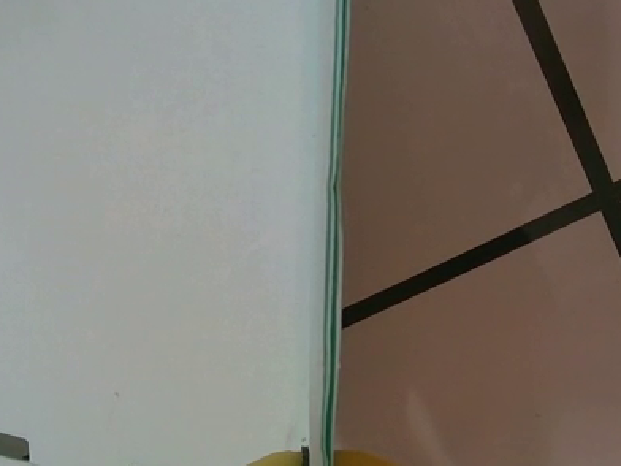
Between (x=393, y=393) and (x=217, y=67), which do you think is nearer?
(x=217, y=67)

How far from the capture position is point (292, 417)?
120 mm

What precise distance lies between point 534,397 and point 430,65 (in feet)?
0.233

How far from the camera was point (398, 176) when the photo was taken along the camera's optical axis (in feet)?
0.396

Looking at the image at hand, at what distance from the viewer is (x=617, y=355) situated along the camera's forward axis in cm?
12.6

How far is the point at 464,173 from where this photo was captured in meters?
0.120

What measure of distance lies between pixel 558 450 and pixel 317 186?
7.9 centimetres

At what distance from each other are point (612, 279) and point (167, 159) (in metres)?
0.089

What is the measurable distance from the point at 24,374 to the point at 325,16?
94 mm

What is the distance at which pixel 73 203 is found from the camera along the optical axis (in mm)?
120

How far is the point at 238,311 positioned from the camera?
118mm

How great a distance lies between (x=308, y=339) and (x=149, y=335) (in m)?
0.031

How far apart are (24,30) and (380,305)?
0.085m

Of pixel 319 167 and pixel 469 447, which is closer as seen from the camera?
pixel 319 167

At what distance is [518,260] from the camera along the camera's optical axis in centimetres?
12.3

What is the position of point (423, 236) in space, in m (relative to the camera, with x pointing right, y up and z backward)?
(0.022, -0.001, -0.123)

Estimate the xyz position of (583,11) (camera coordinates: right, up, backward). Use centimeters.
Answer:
(4.8, 3.9, -11.1)

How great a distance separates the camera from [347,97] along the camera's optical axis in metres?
0.118

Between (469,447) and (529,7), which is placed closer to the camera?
(529,7)

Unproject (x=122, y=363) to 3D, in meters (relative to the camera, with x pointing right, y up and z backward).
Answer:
(-0.038, -0.026, -0.124)

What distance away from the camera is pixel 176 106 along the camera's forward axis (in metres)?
0.113
